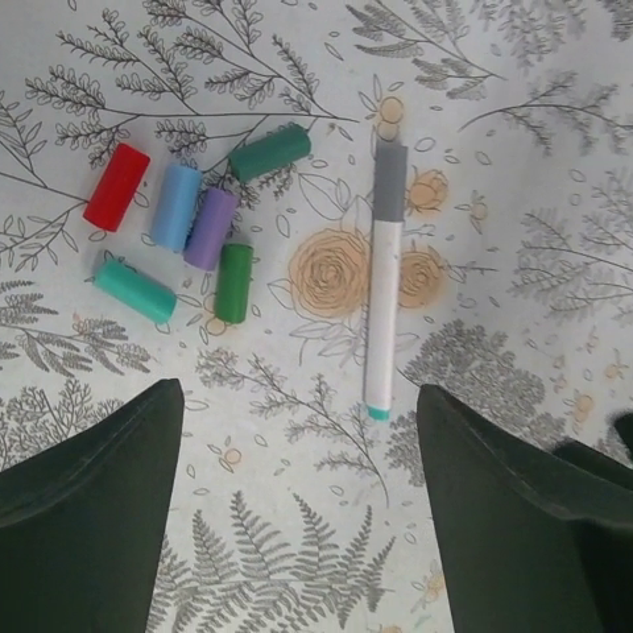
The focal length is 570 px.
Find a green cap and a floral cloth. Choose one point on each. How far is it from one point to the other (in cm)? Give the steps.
Green cap: at (236, 257), depth ≈ 22.1 cm
Floral cloth: at (632, 132), depth ≈ 27.7 cm
Gap across the image ≈ 19.9 cm
Depth gap = 27.7 - 22.1 = 5.6 cm
Total distance = √(gap across the image² + depth gap²) = √(19.9² + 5.6²) = 20.7 cm
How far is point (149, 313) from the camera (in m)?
0.215
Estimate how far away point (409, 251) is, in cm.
25.5
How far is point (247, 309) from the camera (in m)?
0.237
